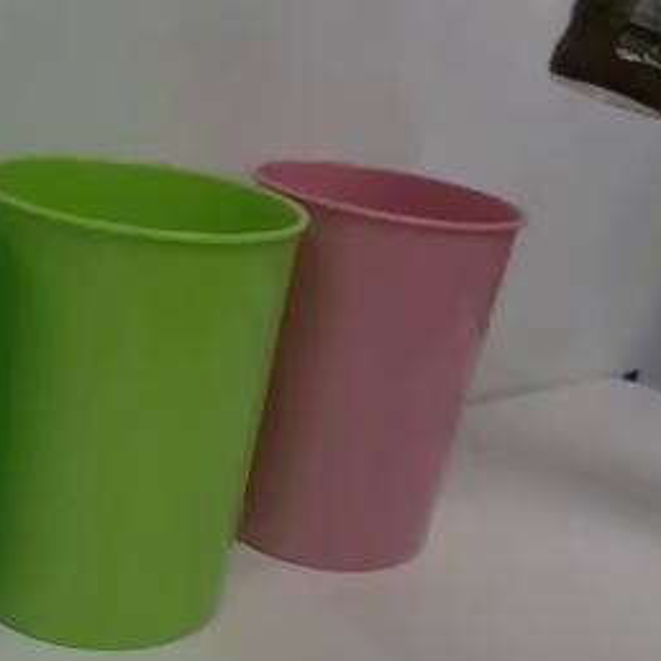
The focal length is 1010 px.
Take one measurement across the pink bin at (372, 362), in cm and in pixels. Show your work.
Actual span ≈ 26.6 cm
Edges: (370, 571), (388, 169)
Apparent span = √((388 − 370)² + (571 − 169)²) = 402 px
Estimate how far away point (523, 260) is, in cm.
89.8
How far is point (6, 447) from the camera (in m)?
0.48
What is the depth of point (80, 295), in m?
0.44
